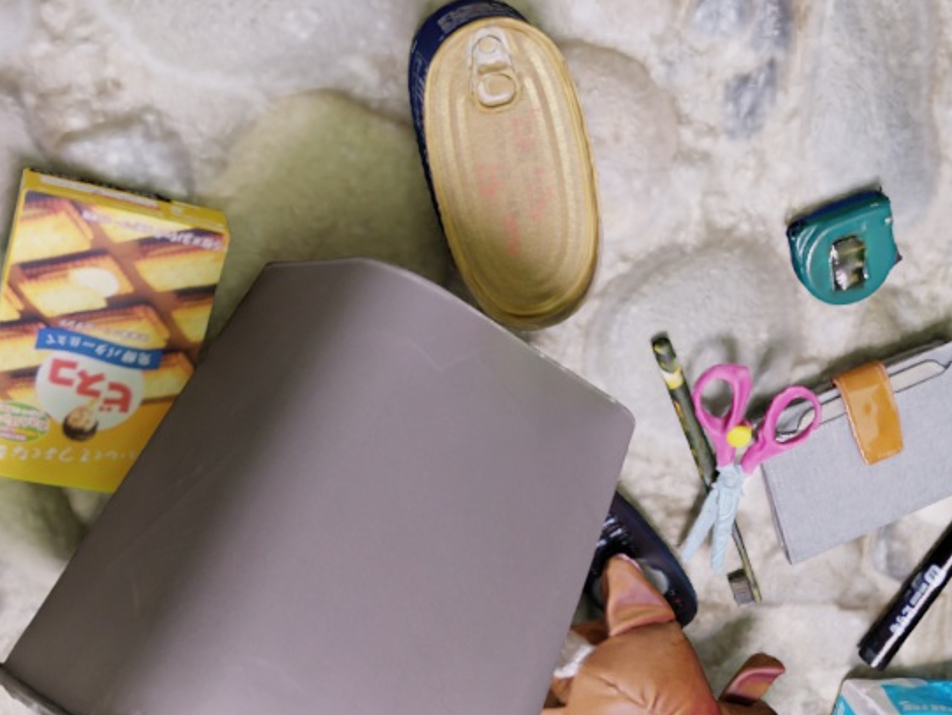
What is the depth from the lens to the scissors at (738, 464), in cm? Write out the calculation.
Opposite edges: (747, 367), (683, 560)
Real size across the line of sight ≈ 10.9 cm
Size in pixels = √((747 − 683)² + (560 − 367)²) = 203 px
Focal length ≈ 1610 px
Distance = focal length × real size ÷ size in pixels = 1610 × 10.9 ÷ 203 = 86.4 cm
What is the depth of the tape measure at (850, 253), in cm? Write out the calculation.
Opposite edges: (850, 191), (850, 304)
Real size across the line of sight ≈ 5.9 cm
Size in pixels = 304 − 191 = 113 px
Distance = focal length × real size ÷ size in pixels = 1610 × 5.9 ÷ 113 = 84.1 cm
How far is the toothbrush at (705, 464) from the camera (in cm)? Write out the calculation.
Opposite edges: (661, 332), (751, 605)
Real size across the line of sight ≈ 15.8 cm
Size in pixels = √((751 − 661)² + (605 − 332)²) = 287 px
Distance = focal length × real size ÷ size in pixels = 1610 × 15.8 ÷ 287 = 88.6 cm
